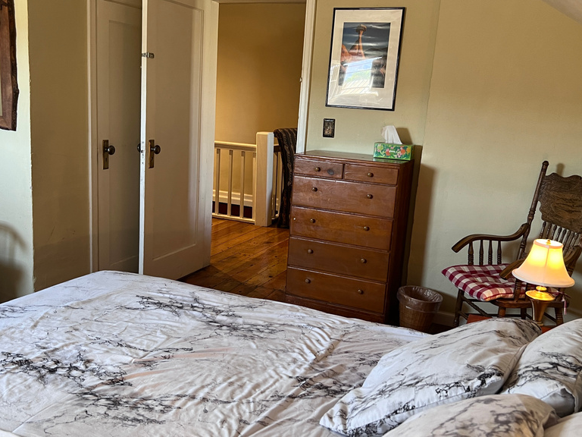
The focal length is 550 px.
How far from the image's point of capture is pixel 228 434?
1229mm

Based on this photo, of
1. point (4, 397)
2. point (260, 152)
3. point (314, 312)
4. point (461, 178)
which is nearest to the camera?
point (4, 397)

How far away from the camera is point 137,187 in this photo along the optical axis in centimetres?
376

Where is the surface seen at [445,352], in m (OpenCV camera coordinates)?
(0.36, 0.32, 1.31)

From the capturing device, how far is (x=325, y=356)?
5.44ft

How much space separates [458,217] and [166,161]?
1.93 metres

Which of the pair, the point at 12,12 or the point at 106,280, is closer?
the point at 106,280

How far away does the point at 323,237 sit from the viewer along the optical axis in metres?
3.33

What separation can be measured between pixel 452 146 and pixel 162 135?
185 cm

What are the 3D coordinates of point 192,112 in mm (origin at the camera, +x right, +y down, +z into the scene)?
(-711, -765, 3947)

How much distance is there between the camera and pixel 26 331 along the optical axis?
1.66m

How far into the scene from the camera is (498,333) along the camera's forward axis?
1.39 meters

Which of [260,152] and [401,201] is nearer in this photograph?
[401,201]

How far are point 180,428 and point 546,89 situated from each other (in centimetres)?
276

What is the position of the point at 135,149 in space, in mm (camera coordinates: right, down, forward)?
(-1056, -470, 3682)

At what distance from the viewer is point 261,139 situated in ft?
18.6

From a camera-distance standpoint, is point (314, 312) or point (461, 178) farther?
point (461, 178)

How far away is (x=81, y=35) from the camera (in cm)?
312

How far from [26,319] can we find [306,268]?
1910 millimetres

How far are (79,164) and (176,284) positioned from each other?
1441 millimetres

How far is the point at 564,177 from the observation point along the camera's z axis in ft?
10.2

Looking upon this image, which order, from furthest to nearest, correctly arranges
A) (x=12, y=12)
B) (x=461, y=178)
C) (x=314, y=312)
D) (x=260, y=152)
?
(x=260, y=152), (x=461, y=178), (x=12, y=12), (x=314, y=312)

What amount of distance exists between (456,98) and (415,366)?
2310 millimetres
